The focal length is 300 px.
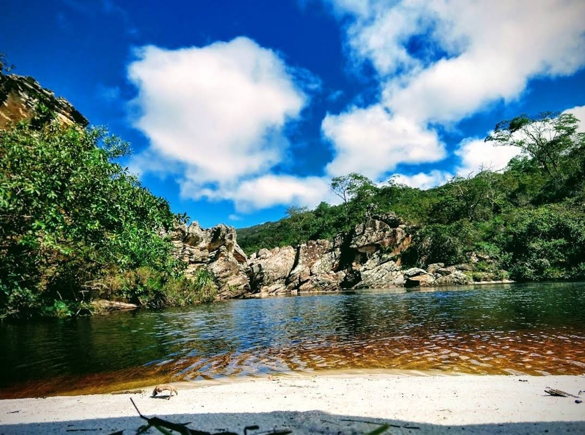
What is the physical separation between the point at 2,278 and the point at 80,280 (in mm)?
17037

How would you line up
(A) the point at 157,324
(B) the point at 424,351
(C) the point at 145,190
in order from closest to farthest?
(B) the point at 424,351 → (C) the point at 145,190 → (A) the point at 157,324

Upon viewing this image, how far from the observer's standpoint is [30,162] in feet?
35.3

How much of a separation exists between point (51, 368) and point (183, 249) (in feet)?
163

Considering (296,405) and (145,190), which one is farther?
(145,190)

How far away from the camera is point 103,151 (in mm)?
14523

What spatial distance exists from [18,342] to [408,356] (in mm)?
16826

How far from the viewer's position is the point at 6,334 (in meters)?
16.2

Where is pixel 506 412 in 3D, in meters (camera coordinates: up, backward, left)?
(-2.35, -3.57, -2.59)

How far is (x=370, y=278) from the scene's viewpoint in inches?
2181

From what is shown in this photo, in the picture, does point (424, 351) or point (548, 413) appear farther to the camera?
point (424, 351)

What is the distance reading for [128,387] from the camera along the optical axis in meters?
7.01

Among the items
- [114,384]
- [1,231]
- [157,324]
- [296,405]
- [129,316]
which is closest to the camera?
[296,405]

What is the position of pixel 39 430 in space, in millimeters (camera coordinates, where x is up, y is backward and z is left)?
(-2491, -3449, 2959)

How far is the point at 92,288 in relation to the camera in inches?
1105

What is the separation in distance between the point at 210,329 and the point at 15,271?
8.90 metres

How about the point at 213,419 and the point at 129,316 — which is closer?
the point at 213,419

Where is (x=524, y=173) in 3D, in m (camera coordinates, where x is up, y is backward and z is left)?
(10.84, -72.44, -56.96)

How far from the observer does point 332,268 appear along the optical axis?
65.0m

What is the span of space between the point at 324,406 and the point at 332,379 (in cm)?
264

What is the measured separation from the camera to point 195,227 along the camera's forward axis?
5997 cm

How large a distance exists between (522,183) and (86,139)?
78.4m

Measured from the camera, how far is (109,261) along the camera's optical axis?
650 inches
